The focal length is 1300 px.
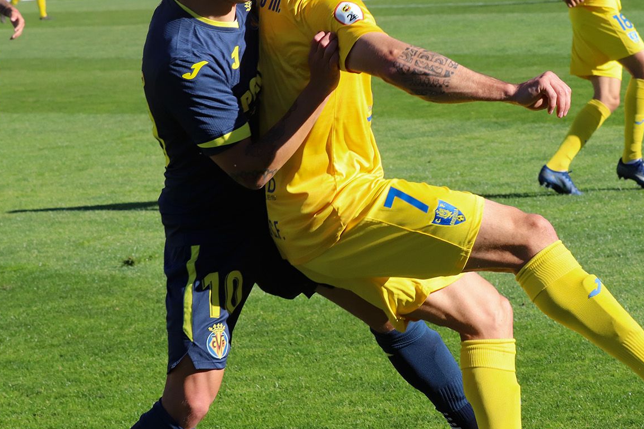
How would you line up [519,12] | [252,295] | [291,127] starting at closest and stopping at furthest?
[291,127], [252,295], [519,12]

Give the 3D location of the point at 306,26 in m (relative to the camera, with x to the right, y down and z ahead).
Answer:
(-0.04, -0.49, 3.33)

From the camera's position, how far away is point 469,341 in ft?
11.8

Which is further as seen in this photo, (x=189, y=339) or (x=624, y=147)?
(x=624, y=147)

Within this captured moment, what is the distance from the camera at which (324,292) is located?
3887 mm

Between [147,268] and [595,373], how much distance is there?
10.1 ft

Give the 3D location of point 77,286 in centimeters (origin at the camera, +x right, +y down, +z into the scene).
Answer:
(-129, 38, 691)

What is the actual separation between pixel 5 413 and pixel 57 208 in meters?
4.32

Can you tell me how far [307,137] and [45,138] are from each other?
378 inches

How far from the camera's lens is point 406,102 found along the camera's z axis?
13621 mm

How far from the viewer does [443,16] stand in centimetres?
2170

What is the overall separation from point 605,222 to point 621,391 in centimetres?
294

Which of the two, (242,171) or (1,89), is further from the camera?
(1,89)

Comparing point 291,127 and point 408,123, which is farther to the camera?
point 408,123

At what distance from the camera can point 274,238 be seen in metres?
3.60

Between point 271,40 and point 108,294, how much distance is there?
3.49 metres

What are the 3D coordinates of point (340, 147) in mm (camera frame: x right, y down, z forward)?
(51, -181, 3502)

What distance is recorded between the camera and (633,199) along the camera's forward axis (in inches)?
317

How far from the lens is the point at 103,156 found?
447 inches

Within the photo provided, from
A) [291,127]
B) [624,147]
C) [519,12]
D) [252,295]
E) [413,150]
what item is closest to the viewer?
[291,127]

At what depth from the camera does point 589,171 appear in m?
9.20

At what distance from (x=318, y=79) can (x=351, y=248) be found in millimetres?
479

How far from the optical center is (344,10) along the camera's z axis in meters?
3.23
